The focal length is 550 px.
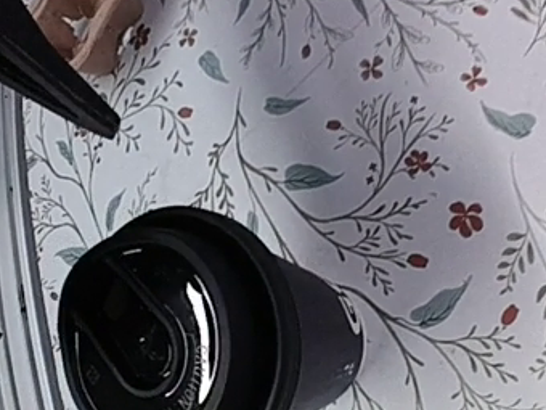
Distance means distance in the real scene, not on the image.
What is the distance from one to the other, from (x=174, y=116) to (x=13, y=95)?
19.8 cm

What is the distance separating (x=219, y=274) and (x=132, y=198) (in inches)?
7.92

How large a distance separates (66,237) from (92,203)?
0.032m

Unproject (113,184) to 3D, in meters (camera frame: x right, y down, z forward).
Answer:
(-0.104, -0.013, 0.348)

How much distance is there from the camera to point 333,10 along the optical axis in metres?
0.295

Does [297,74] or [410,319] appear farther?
[297,74]

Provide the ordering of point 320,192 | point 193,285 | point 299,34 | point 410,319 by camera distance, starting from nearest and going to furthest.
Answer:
point 193,285 < point 410,319 < point 320,192 < point 299,34

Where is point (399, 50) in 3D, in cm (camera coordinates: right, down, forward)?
(6.5, -7.9, 27.0)

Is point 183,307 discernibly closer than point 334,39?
Yes

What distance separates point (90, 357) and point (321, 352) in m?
0.075

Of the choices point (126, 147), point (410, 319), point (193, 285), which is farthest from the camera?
point (126, 147)

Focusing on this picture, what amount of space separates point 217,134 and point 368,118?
0.092m

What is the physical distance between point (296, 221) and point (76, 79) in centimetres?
14.9

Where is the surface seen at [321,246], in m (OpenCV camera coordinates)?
(0.024, 0.021, 0.269)

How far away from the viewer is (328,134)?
0.280 meters

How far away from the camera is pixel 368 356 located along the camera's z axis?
245mm

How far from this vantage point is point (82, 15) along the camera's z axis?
391mm

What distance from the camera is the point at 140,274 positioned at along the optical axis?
16.0cm

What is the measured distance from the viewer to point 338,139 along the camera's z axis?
27.7cm

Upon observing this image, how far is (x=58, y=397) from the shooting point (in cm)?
33.5

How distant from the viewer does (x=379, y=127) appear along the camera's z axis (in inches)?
10.48

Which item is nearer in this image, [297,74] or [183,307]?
[183,307]

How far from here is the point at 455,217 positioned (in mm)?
240
